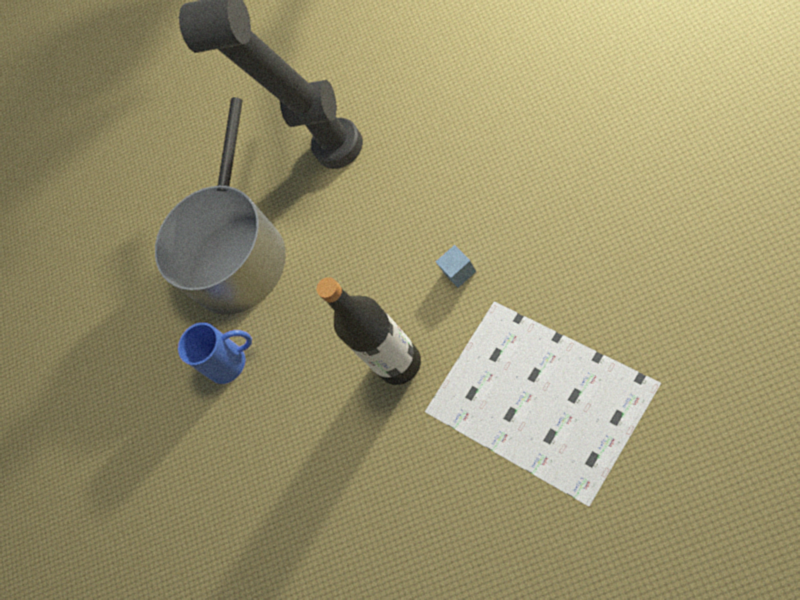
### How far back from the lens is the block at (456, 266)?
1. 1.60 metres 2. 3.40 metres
1

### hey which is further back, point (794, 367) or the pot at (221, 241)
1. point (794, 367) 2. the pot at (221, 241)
2

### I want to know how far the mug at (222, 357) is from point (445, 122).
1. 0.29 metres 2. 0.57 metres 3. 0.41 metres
2

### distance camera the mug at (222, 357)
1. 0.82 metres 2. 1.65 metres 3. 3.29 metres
2

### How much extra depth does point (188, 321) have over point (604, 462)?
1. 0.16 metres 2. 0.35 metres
2

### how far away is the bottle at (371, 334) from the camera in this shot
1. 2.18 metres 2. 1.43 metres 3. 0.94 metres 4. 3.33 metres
2

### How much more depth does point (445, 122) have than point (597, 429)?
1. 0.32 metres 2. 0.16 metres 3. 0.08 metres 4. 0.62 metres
1

